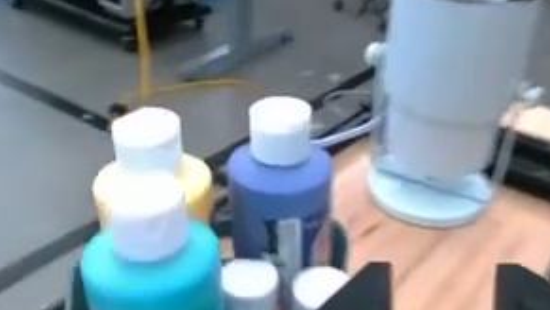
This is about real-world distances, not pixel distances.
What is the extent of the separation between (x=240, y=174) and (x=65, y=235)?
5.396 ft

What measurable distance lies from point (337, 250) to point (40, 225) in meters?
1.670

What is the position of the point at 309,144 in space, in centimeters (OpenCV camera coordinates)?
(1.7, -0.5, 28.9)

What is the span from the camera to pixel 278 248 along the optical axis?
29.0cm

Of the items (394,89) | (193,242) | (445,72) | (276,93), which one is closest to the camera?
(193,242)

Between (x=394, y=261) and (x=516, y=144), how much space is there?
19.8 centimetres

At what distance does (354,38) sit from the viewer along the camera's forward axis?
3.139m

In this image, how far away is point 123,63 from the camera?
2834 millimetres

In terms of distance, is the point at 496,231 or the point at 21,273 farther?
the point at 21,273

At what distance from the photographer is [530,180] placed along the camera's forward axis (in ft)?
1.664

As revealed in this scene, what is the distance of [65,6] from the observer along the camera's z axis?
3.085 metres

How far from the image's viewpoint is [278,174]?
28.5 centimetres

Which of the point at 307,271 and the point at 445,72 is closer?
the point at 307,271

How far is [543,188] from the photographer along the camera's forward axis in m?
0.503

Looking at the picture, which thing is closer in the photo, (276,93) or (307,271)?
(307,271)

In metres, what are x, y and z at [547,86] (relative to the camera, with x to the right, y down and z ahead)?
(1.241, -0.321, 2.647)

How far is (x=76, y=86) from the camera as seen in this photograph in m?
2.635

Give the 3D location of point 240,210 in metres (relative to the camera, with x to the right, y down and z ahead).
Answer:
(-0.015, 0.026, 0.292)

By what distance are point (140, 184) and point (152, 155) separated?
1.45 inches

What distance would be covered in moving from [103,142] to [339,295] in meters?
2.252

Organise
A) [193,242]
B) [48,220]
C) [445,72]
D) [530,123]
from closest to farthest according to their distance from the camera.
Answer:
[193,242] < [445,72] < [530,123] < [48,220]

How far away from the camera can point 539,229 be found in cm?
47.0

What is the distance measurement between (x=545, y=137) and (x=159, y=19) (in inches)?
103.52
